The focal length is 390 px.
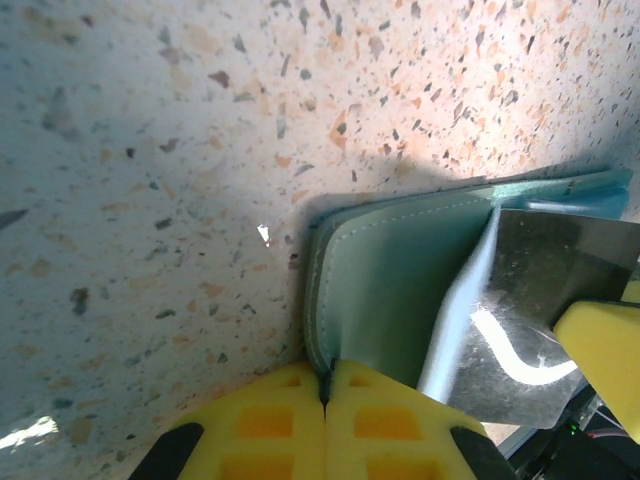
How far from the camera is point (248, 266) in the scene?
68mm

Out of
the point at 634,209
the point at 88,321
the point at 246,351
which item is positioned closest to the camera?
the point at 88,321

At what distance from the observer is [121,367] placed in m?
0.06

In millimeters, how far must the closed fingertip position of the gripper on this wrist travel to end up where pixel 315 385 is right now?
17

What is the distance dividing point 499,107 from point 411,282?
0.155 feet

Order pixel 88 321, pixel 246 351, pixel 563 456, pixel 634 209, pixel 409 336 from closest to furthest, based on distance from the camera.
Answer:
pixel 88 321 → pixel 246 351 → pixel 409 336 → pixel 634 209 → pixel 563 456

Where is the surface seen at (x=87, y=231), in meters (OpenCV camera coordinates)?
(-0.030, -0.001, 0.050)

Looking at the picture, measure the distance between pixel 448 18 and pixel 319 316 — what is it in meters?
0.06

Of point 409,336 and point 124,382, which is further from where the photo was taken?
point 409,336

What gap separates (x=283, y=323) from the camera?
80mm

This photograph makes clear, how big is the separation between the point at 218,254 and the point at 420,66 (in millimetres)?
50

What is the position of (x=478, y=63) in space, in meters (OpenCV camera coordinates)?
(0.033, -0.037, 0.081)

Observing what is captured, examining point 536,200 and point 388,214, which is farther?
point 536,200

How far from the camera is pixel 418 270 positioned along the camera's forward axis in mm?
97

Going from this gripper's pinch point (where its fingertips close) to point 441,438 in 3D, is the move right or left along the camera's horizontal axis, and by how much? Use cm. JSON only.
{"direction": "right", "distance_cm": 1.7}

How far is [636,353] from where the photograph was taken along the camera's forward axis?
0.11m

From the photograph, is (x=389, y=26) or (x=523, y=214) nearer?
(x=389, y=26)

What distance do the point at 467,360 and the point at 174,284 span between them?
0.10 metres

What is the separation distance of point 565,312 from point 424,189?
0.265ft

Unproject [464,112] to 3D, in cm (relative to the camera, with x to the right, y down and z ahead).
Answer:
(3.2, -2.8, 8.6)

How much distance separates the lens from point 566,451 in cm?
37.0

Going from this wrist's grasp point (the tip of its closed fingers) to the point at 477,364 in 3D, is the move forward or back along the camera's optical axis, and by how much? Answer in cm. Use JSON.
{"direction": "forward", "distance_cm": 3.7}

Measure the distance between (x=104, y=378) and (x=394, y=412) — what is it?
0.159 ft

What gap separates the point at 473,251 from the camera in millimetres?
109

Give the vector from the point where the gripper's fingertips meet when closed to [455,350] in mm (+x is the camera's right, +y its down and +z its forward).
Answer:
(40, 0, 26)

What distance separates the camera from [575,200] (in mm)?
128

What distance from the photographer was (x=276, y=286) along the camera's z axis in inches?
2.92
